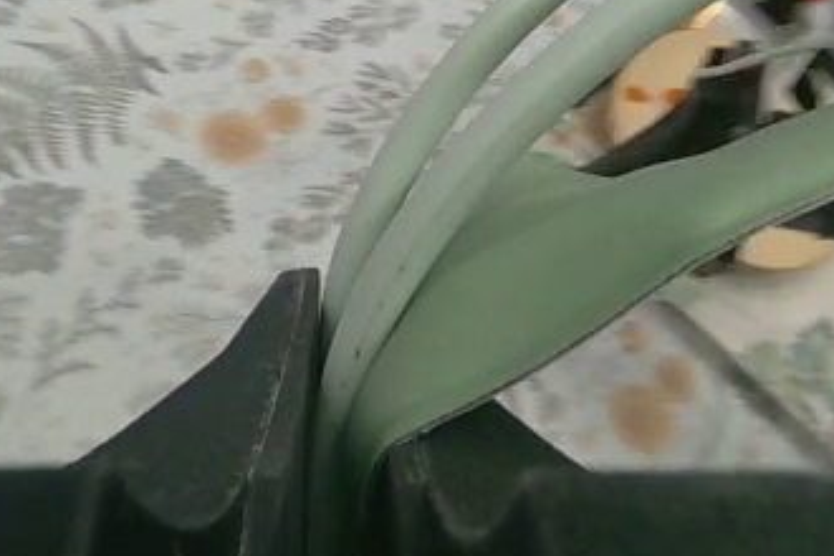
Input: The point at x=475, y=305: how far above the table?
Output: Around 45.1cm
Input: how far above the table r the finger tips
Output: Around 40.3cm
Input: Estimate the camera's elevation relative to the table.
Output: Around 53.6cm
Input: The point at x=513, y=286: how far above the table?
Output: Around 45.3cm
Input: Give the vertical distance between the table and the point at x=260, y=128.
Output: Around 0.0cm
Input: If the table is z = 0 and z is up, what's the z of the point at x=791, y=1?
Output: Around 27.6cm
